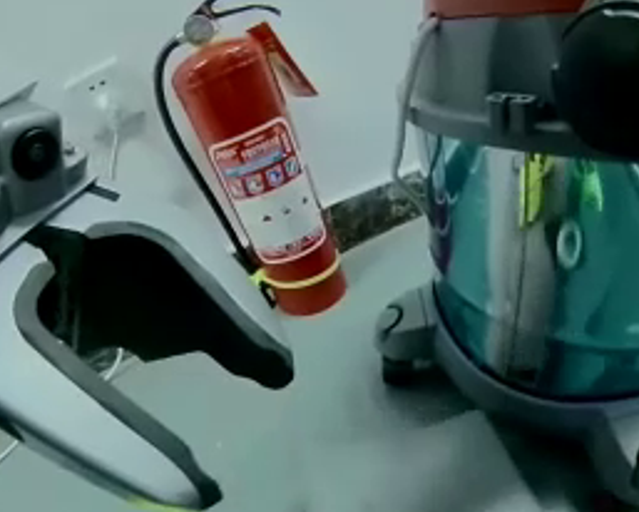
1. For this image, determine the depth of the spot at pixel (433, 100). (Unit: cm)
24.8 centimetres
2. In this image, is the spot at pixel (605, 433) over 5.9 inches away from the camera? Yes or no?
yes
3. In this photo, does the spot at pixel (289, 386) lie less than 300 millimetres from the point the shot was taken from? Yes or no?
no
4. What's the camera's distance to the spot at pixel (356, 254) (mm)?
720 millimetres
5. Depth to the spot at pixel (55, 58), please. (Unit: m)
0.448 metres
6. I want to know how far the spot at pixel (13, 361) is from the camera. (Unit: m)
0.080 metres
